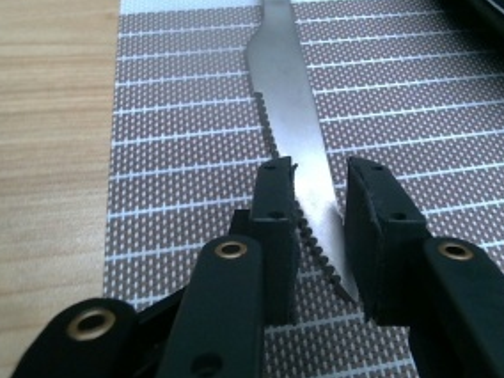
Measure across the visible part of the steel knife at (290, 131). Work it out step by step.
Real size ≈ 1.6 cm
Endpoints: (272, 136), (317, 125)
Size in the image = √((317 − 272)² + (136 − 125)²) = 46 px
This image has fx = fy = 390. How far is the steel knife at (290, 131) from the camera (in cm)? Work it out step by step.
Depth = focal length × real size ÷ size in the image = 390 × 1.6 ÷ 46 = 13.6 cm
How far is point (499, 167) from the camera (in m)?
0.126
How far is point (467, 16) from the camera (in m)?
0.164
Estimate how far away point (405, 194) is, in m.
0.082
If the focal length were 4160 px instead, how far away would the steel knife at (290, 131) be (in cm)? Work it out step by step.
Depth = focal length × real size ÷ size in the image = 4160 × 1.6 ÷ 46 = 144.7 cm
